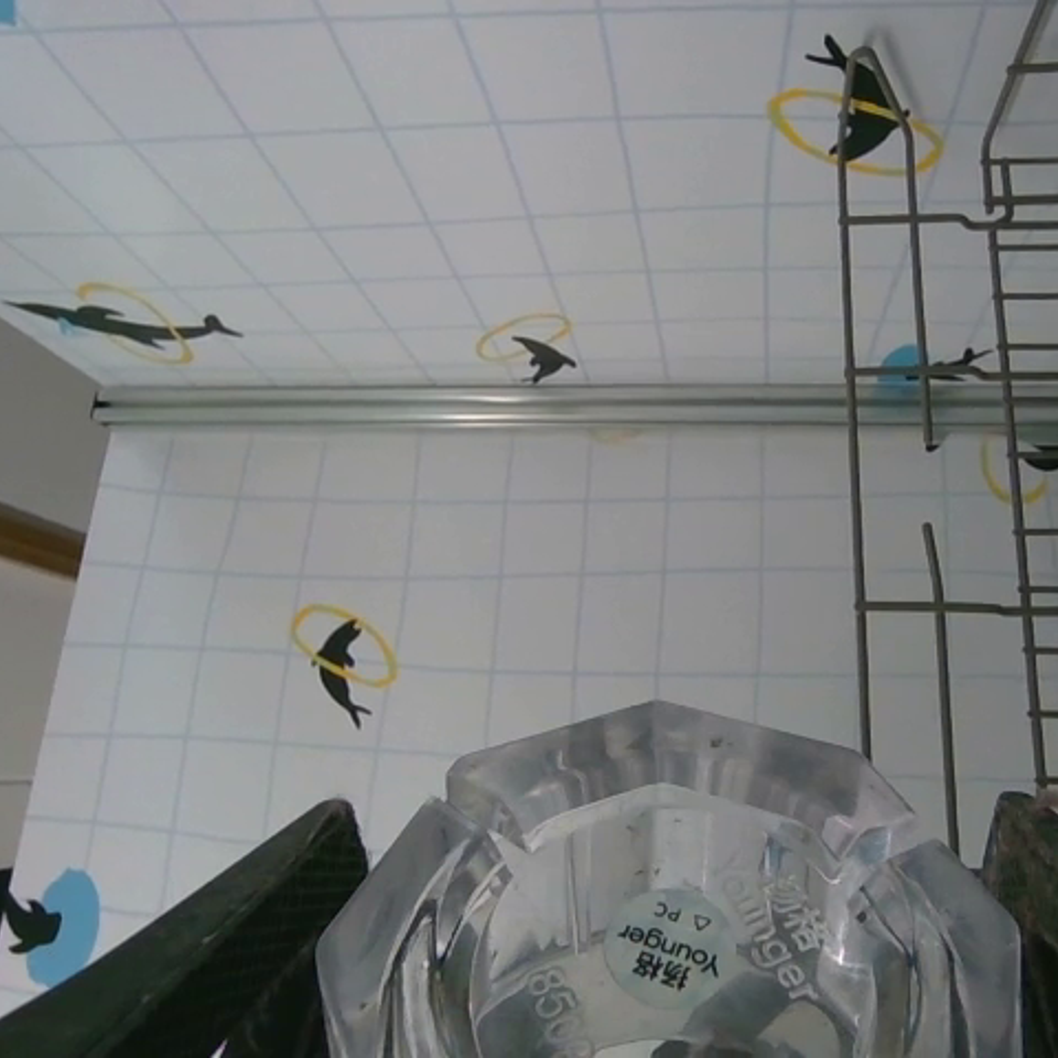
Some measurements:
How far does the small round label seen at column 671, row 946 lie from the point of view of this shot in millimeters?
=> The small round label seen at column 671, row 946 sits about 89 mm away.
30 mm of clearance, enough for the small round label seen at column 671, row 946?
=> yes
